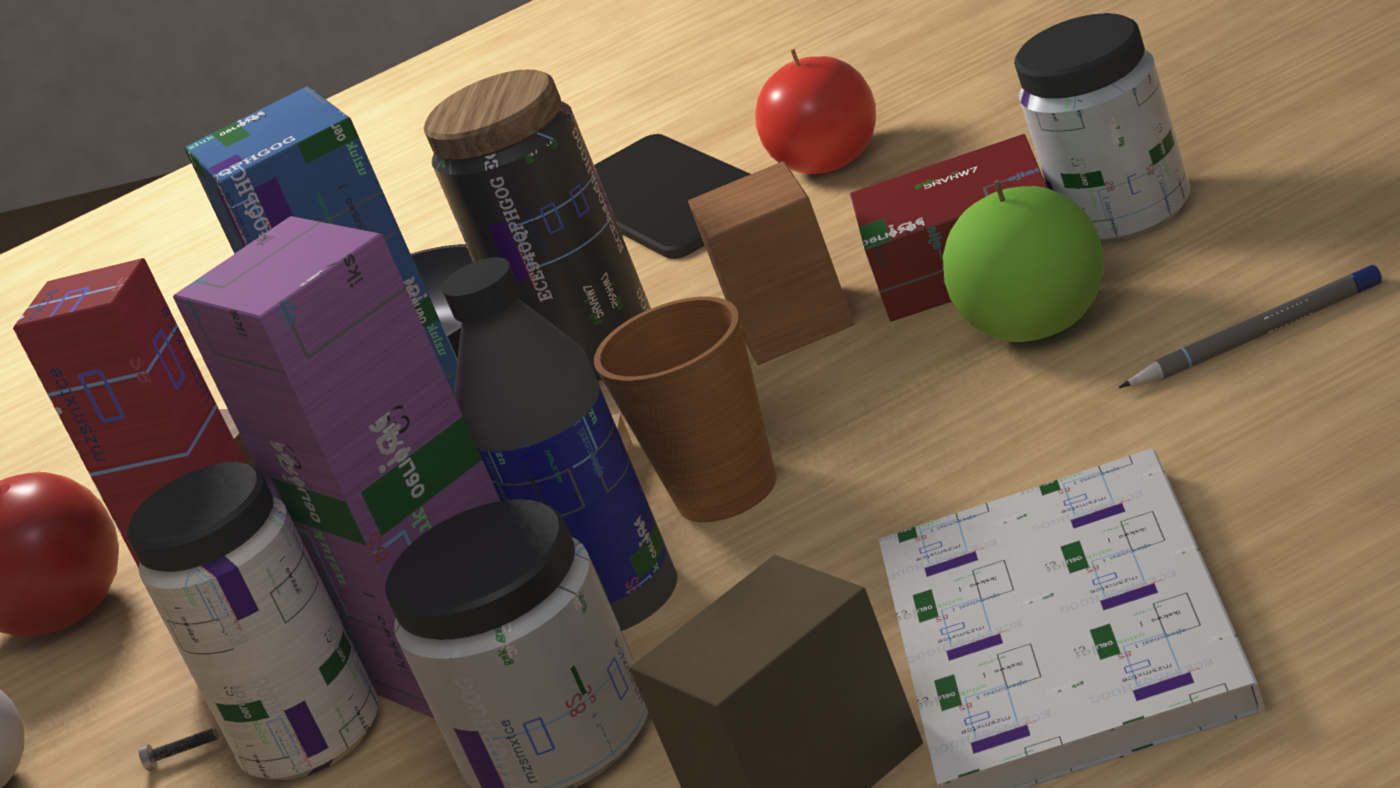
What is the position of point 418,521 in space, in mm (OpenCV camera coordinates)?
(-117, 53, 1151)

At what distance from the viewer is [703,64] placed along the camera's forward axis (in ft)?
5.696

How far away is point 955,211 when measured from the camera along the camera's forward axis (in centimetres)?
134.0

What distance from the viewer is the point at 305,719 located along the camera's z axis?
3.834 ft

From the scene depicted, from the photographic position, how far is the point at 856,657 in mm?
1029

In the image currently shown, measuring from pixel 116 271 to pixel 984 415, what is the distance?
1.281ft

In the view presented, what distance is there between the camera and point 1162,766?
39.34 inches

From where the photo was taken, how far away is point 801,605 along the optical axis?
102.8cm

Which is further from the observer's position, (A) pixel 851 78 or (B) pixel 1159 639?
(A) pixel 851 78

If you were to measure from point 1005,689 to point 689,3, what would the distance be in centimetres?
88.2

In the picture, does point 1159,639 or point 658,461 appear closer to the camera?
point 1159,639

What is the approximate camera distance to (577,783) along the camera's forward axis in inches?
43.59

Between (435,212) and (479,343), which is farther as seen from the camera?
(435,212)

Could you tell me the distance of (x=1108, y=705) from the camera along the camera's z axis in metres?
1.017

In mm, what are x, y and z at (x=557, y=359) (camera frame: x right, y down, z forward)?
(-59, -14, 1155)

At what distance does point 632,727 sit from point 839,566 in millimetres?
127

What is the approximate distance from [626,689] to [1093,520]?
201 mm
